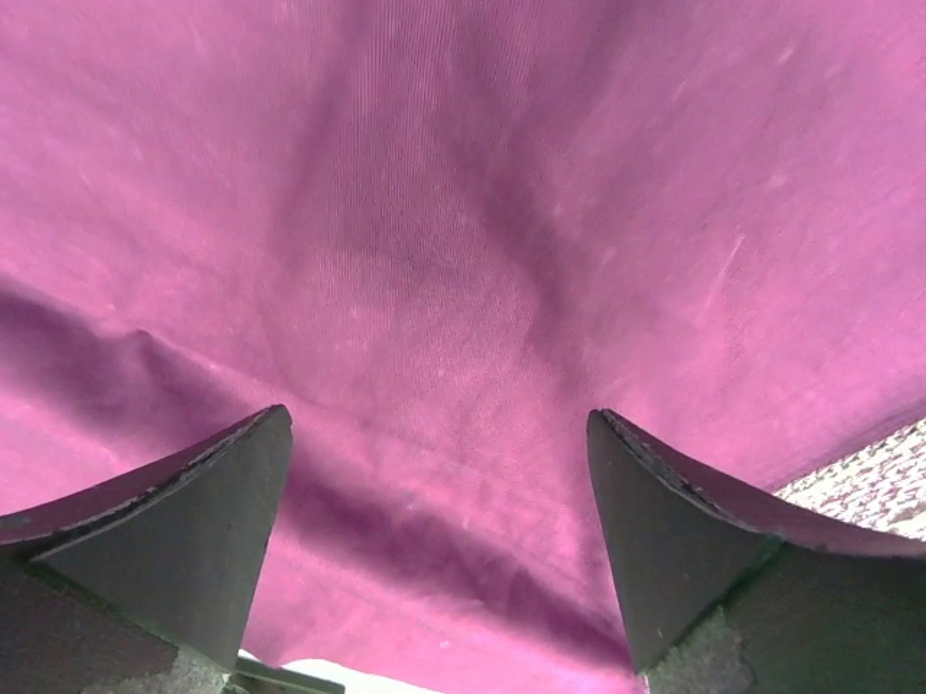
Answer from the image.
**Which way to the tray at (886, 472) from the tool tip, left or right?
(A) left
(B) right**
(B)

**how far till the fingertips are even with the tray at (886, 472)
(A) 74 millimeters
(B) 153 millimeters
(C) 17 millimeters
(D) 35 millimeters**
(C)

